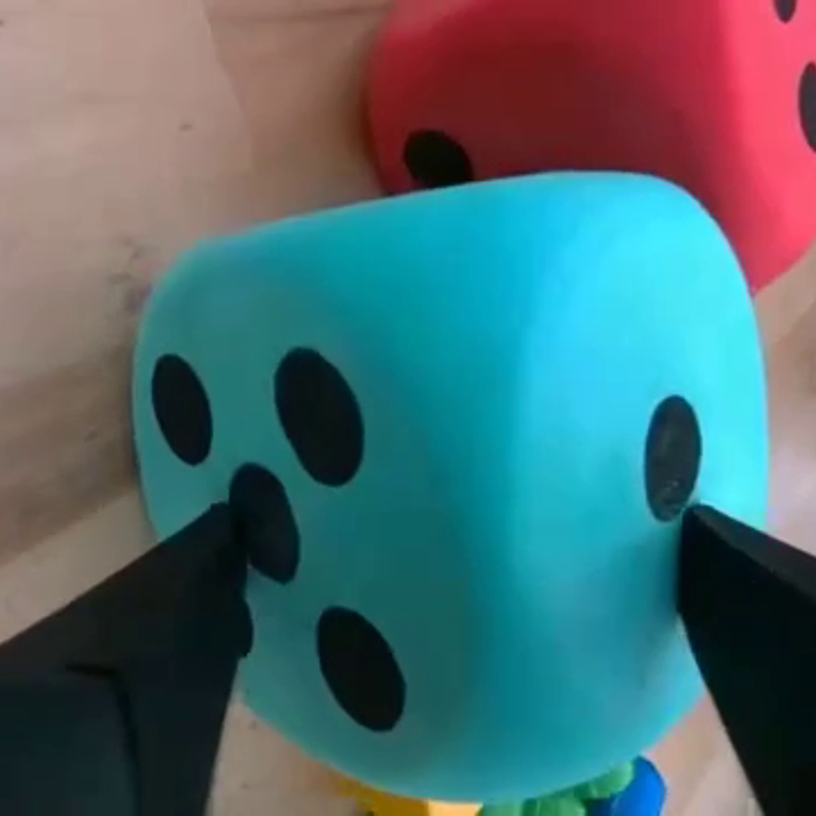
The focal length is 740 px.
Which side of the red dotted cube at (619, 103), left or right as the camera sees it, would you poke so that it slides closer to the cyan dotted cube at (483, 456)? right
After a horizontal flip of the image, would the red dotted cube at (619, 103) sit on the right side of the cyan dotted cube at (483, 456)? no
Flicking between left and right images of a stereo camera here, which would appear to jump less: the cyan dotted cube at (483, 456) or the red dotted cube at (619, 103)? the red dotted cube
